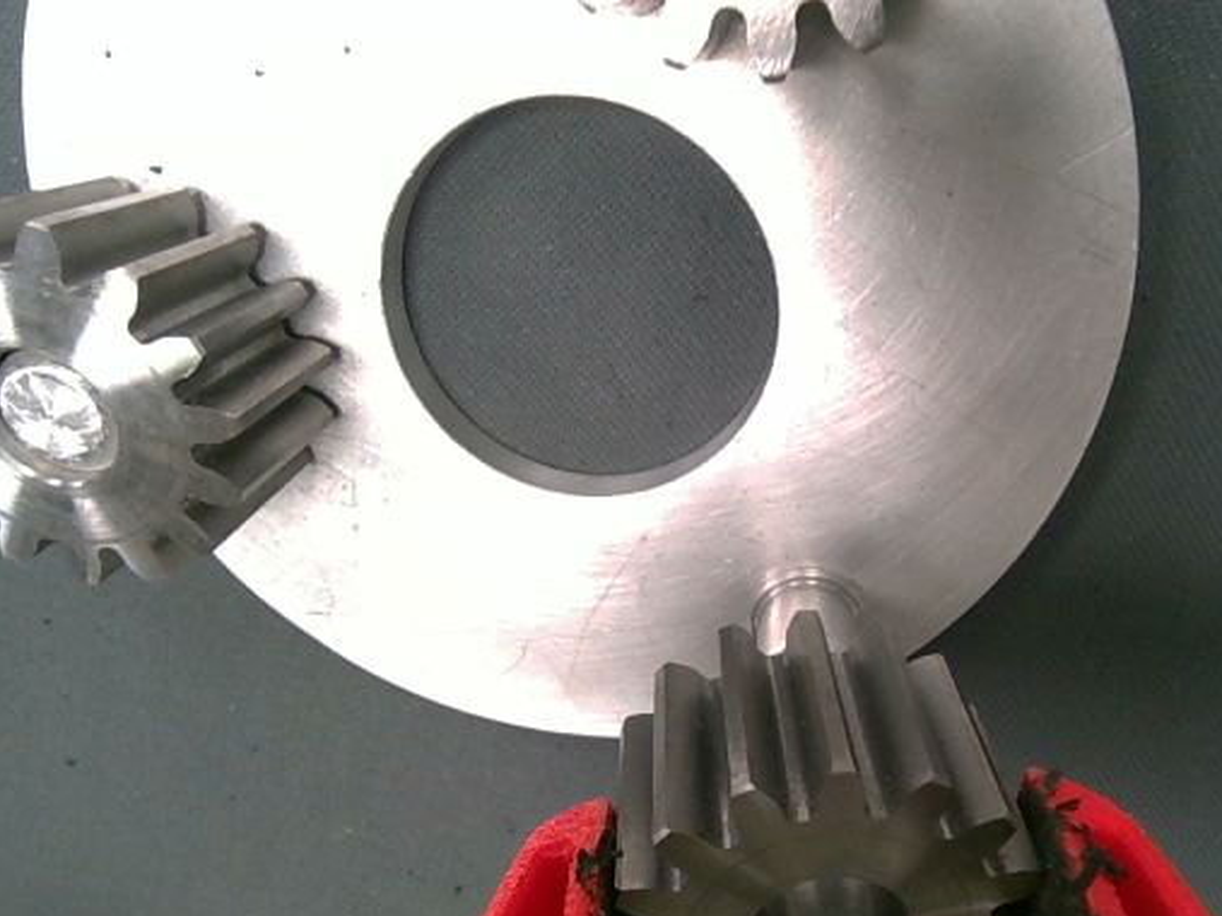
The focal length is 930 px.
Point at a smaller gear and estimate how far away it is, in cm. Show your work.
Pixel: (136, 408)
Endpoints: (145, 194), (145, 577)
Span in pixels = 577 - 194 = 383 px
True span ~ 4.3 cm
Distance = focal length * true span / span in pixels = 930 * 4.3 / 383 = 10.4 cm
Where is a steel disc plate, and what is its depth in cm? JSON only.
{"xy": [938, 179], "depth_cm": 10.9}
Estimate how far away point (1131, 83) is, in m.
0.109
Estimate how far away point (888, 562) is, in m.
0.133
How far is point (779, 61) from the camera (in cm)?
8.1
